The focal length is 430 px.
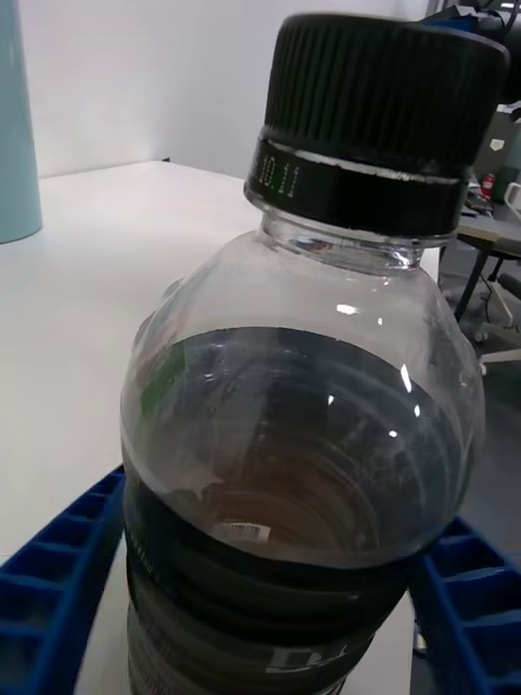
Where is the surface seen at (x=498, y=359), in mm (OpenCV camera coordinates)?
(1137, 49, 2011)

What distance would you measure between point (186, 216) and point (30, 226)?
0.699 ft

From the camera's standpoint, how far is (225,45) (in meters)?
0.98

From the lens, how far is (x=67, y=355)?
0.963 ft

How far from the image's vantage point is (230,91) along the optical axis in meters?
1.08

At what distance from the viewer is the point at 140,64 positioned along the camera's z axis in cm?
76.2

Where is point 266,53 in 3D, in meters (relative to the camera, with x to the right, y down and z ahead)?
(0.021, -0.826, 1.179)

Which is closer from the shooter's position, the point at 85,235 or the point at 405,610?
the point at 405,610

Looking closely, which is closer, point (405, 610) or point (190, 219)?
point (405, 610)

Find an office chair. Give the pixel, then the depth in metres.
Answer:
(495, 294), 2.622 metres

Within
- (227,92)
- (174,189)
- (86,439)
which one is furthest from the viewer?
(227,92)

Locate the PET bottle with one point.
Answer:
(299, 434)

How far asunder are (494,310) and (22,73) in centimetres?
281.9

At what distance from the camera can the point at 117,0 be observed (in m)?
0.66

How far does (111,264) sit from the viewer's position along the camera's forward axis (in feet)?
1.42

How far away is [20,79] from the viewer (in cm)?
39.7

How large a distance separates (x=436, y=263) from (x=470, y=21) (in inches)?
10.73

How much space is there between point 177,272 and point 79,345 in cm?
16.2

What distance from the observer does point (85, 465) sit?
21.5cm
